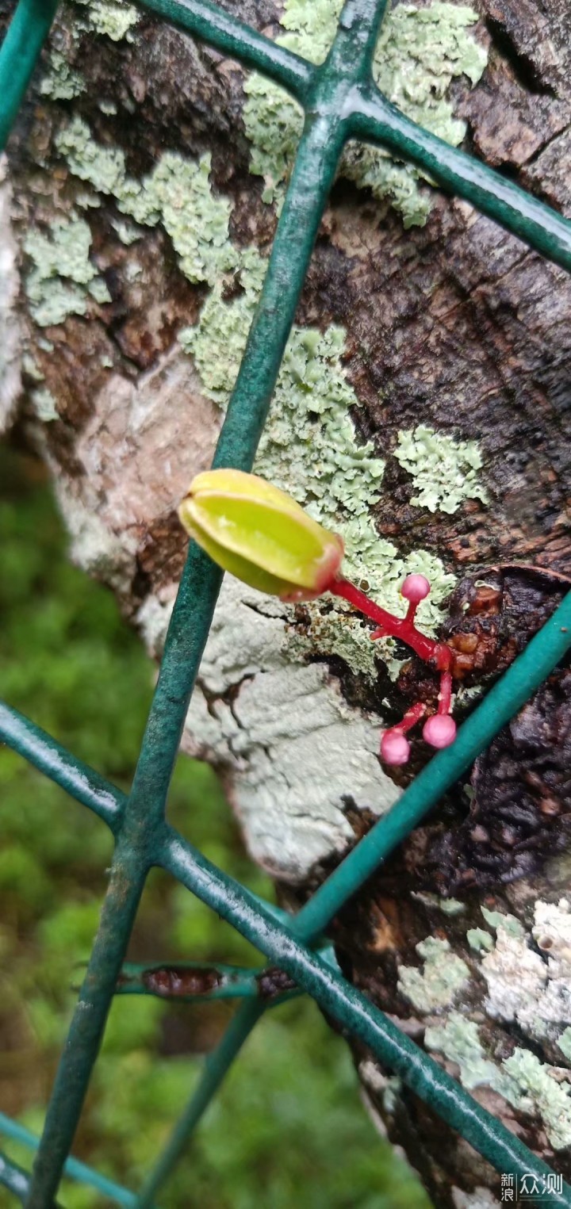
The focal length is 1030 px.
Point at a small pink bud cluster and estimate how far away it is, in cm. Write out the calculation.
Pixel: (442, 718)
Edge pixels: (405, 762), (420, 575)
Apparent size = √((420 - 405)² + (762 - 575)²) = 188 px
Real size ≈ 1.6 cm
Depth = focal length × real size / apparent size = 1030 × 1.6 / 188 = 8.8 cm
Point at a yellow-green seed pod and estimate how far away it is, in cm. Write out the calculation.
Pixel: (260, 534)
Edge pixels: (189, 488), (331, 579)
Apparent size = √((331 - 189)² + (579 - 488)²) = 169 px
Real size ≈ 1.3 cm
Depth = focal length × real size / apparent size = 1030 × 1.3 / 169 = 7.9 cm
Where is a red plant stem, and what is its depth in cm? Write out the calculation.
Pixel: (395, 624)
Edge pixels: (331, 580), (450, 663)
Apparent size = √((450 - 331)² + (663 - 580)²) = 145 px
Real size ≈ 1.2 cm
Depth = focal length × real size / apparent size = 1030 × 1.2 / 145 = 8.5 cm
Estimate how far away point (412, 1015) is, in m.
0.101
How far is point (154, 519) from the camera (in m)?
0.110
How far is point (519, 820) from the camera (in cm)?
9.1
